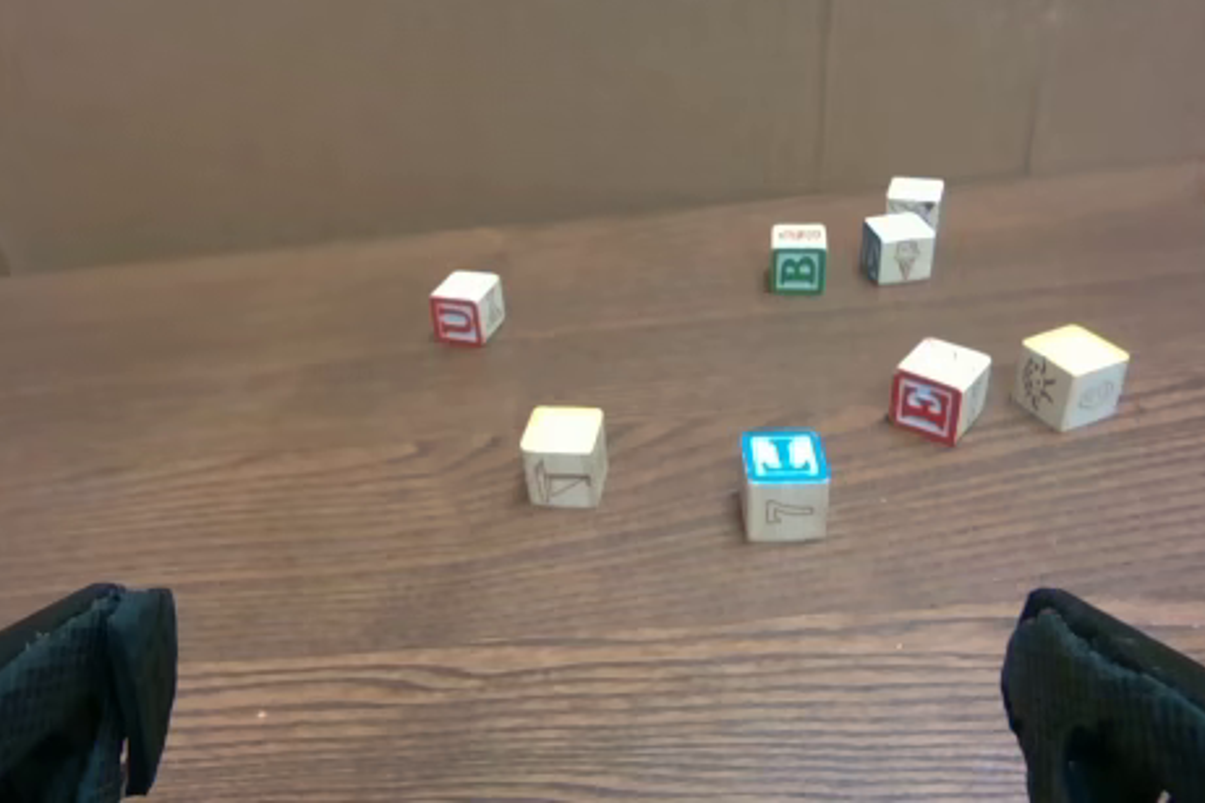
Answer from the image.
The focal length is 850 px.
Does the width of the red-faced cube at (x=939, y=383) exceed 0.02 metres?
yes
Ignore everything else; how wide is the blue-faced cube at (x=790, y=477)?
around 0.03 metres
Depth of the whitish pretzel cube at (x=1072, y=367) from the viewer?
around 0.35 metres
